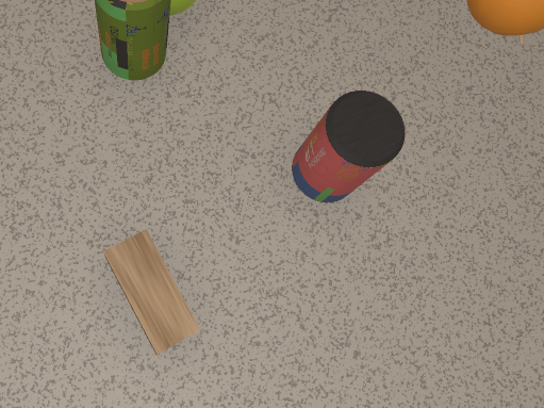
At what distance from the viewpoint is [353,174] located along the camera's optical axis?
507mm

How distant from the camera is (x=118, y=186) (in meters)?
0.56

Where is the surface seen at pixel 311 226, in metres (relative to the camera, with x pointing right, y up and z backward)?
(0.037, -0.021, -0.591)

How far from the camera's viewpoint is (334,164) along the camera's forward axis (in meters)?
0.50

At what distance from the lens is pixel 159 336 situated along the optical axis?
19.74 inches

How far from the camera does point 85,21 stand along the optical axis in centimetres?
59.5

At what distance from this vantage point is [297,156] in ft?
1.90

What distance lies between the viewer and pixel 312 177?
1.812 feet

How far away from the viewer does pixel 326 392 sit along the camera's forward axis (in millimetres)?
556

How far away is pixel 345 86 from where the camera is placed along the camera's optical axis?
0.64m
